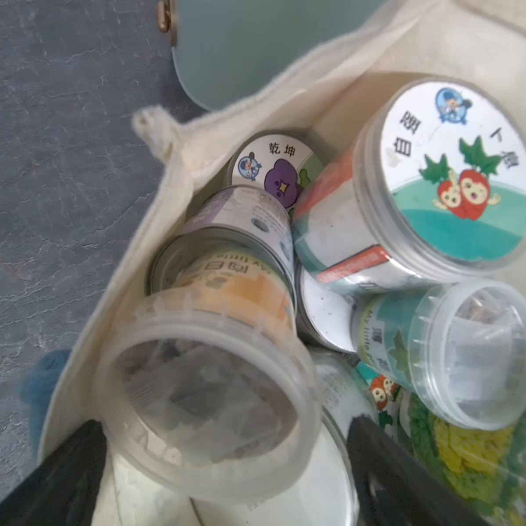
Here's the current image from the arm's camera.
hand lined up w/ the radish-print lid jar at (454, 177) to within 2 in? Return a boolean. False
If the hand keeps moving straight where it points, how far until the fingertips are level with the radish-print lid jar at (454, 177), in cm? 6.1 cm
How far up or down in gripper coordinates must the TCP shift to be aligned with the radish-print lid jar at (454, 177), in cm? 6.4 cm up
